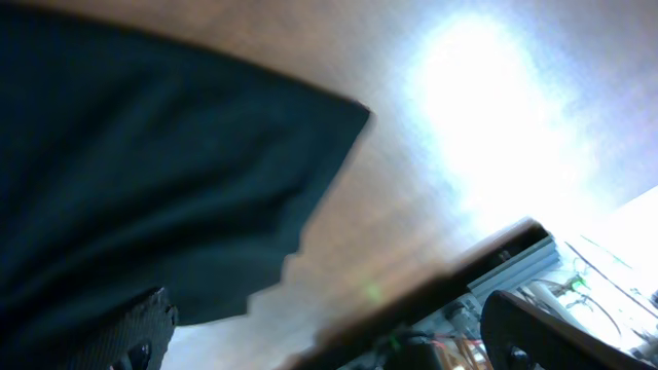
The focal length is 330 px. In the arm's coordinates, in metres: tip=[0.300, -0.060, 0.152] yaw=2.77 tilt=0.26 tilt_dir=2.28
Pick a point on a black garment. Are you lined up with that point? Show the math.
Black garment: pixel (175, 150)
Going straight down, the gripper lands at: (273, 114)
Offset right in the picture ~ -0.069 m
Offset up in the picture ~ -0.019 m
Picture right, in the arm's axes = (cos(yaw), sin(yaw)) = (cos(2.77), sin(2.77)) = (-0.932, 0.363)
Picture up, in the arm's axes = (-sin(yaw), cos(yaw)) = (-0.363, -0.932)
Move = offset right * picture right + offset up * picture up = -0.069 * (-0.932, 0.363) + (-0.019) * (-0.363, -0.932) = (0.071, -0.007) m
Goal = tip + move = (0.300, -0.060) + (0.071, -0.007) = (0.371, -0.067) m
Distance to move = sqrt(0.071**2 + (-0.007)**2) = 0.071 m
Lined up (within 0.02 m)? 0.071 >= 0.02, so no
